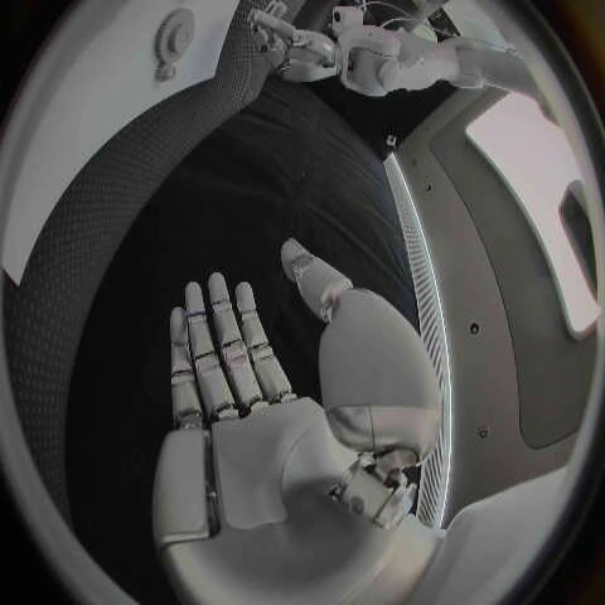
From where the picture was taken, the spot at [158, 182] is about twenty-two centimetres away.
The vector from the spot at [163, 188] to the spot at [158, 182] has a length of three centimetres.
In this image, the depth of the spot at [163, 188] is roughly twenty-five centimetres.
